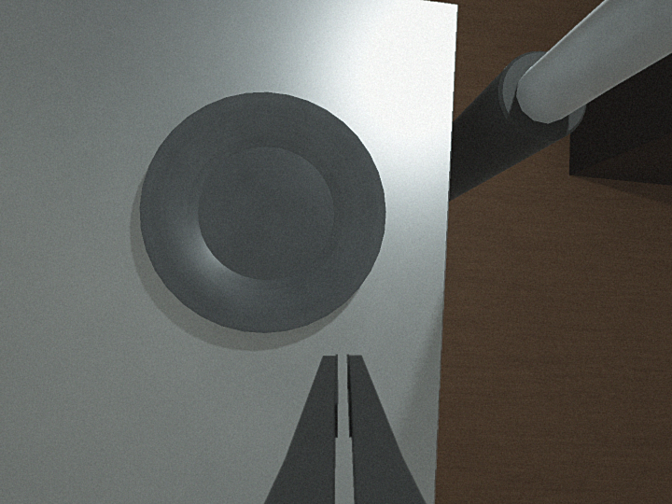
Laterally, the plate seen at [262, 212] lies away from the gripper tips by 70 mm to the left.
Laterally, the spot at [55, 224] lies away from the gripper tips by 249 mm to the left.
Laterally, the spot at [252, 407] lies away from the gripper tips by 77 mm to the left.
Laterally, the spot at [224, 336] lies away from the gripper tips by 103 mm to the left.
The remaining forward travel before the fingers are even with the plate seen at [262, 212] is 289 mm.
Looking down the gripper's axis, the fingertips are behind the spot at [55, 224] by 270 mm.
